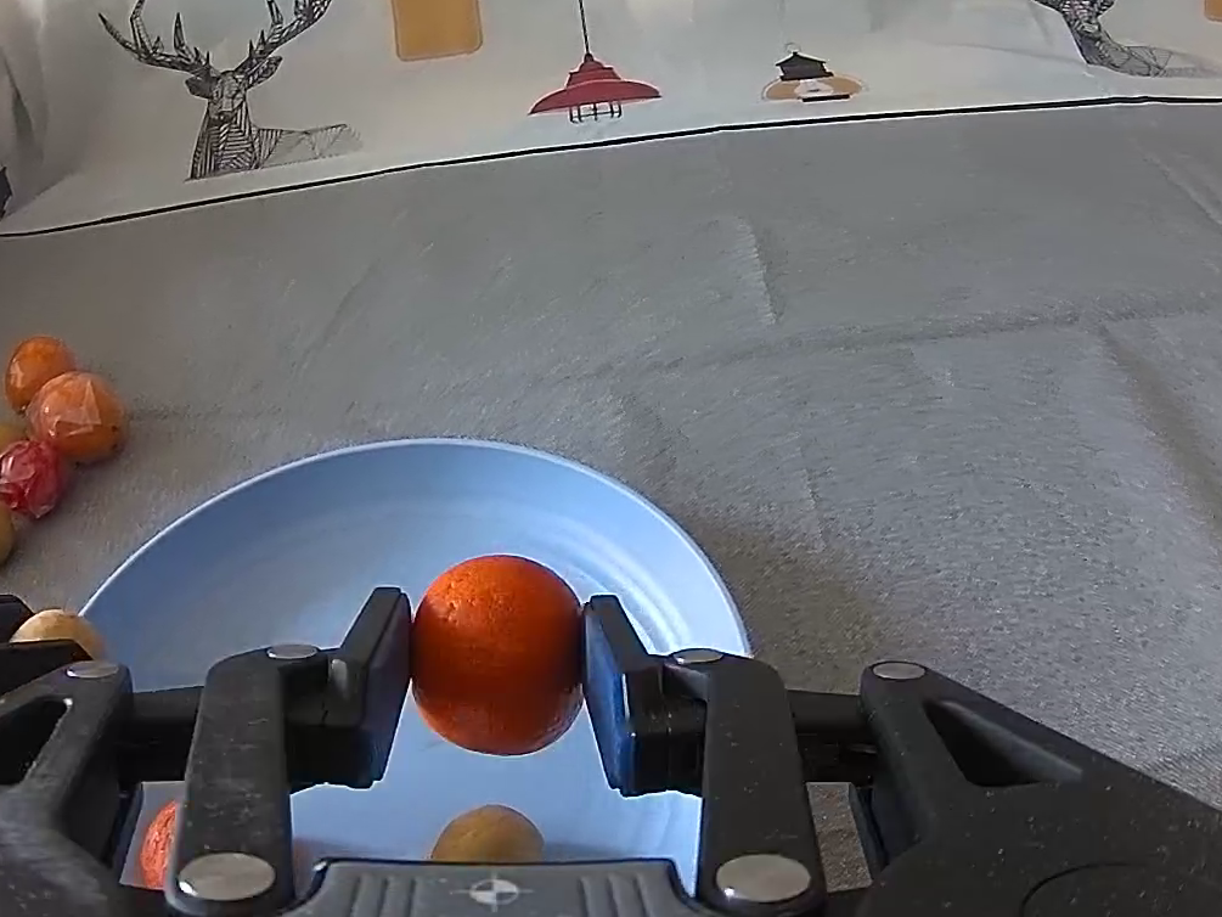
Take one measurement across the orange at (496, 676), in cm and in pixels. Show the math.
True size ≈ 3.2 cm
Endpoints: (496, 555), (496, 754)
Apparent size = 754 − 555 = 199 px
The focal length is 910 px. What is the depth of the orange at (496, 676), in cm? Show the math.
Depth = focal length × true size / apparent size = 910 × 3.2 / 199 = 14.6 cm
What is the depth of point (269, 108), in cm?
59.1
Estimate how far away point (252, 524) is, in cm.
28.3
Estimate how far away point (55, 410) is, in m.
0.339
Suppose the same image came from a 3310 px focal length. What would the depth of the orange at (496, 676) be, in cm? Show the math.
Depth = focal length × true size / apparent size = 3310 × 3.2 / 199 = 53.2 cm
